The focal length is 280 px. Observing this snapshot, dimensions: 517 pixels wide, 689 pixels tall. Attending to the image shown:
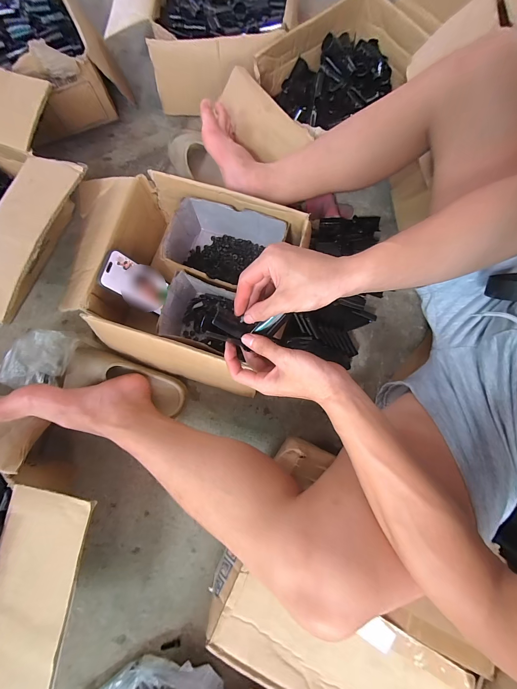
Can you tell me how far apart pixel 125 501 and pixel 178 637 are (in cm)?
22.7

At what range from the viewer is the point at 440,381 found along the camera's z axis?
0.428 m

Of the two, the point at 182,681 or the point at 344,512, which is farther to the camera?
the point at 182,681

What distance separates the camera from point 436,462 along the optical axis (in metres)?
0.323

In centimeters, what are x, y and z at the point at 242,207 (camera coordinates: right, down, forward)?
(-2.9, -25.5, 51.5)

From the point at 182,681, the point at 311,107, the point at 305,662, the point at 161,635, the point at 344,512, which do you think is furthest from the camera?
the point at 311,107

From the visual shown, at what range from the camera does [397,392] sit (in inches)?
19.35

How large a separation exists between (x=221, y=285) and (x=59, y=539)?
0.426 metres

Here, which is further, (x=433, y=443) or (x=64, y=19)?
(x=64, y=19)

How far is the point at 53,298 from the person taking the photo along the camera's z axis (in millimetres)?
590

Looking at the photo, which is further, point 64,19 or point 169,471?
point 64,19

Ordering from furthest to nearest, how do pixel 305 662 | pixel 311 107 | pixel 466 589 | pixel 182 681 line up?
pixel 311 107 > pixel 182 681 > pixel 305 662 > pixel 466 589

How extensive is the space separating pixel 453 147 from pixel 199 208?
0.420m

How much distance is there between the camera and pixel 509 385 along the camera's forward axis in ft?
1.116

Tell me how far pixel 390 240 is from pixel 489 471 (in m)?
0.301

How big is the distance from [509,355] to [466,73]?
366mm

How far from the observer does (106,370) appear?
18.69 inches

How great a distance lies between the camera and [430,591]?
244 millimetres

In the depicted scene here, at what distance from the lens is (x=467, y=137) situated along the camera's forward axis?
1.226ft

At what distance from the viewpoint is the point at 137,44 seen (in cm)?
76.2

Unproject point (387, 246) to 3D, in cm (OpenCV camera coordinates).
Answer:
(13.5, -10.2, 28.9)

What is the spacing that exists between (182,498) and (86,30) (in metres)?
0.994

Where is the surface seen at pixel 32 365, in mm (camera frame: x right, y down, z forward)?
(-393, 36, 479)
